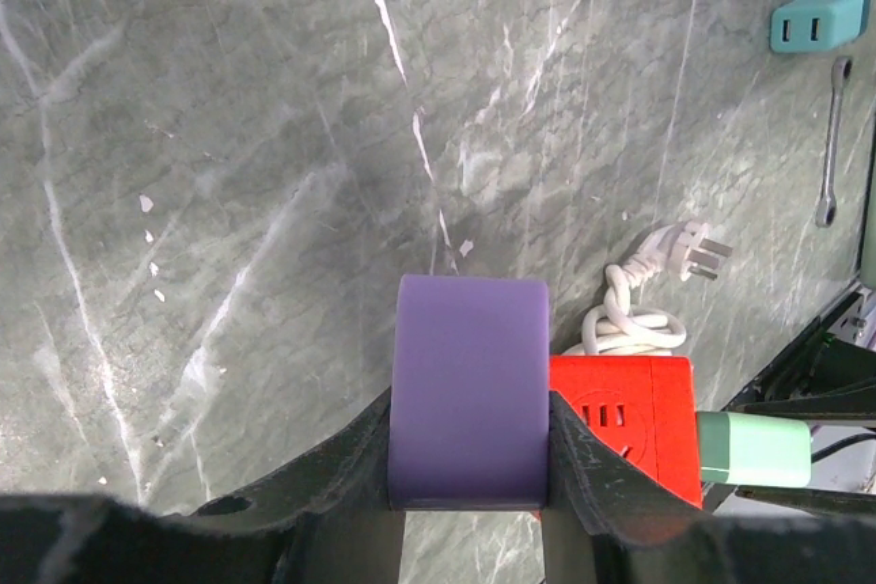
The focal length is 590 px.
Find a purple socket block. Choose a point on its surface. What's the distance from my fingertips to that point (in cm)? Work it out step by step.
Where the fingertips would meet: pixel (478, 398), depth ≈ 14.9 cm
Purple socket block: pixel (469, 366), depth ≈ 12.0 cm
Ahead = object depth − fingertip depth = 12.0 − 14.9 = -2.9 cm
Right of the fingertips ≈ -0.1 cm
Down from the fingertips ≈ -1.0 cm
Distance = √(ahead² + right² + down²) = √((-2.9)² + (-0.1)² + (-1.0)²) = 3.1 cm
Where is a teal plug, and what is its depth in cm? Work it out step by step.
Location: (826, 27)
Opposite edges: (770, 26), (865, 26)
Apparent size = 865 − 770 = 95 px
Physical size ≈ 5.5 cm
Distance = focal length × physical size ÷ apparent size = 590 × 5.5 ÷ 95 = 34.2 cm
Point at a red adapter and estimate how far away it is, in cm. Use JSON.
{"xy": [625, 393], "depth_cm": 21.3}
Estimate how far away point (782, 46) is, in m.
0.37
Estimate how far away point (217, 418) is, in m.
0.22
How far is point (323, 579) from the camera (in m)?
0.07
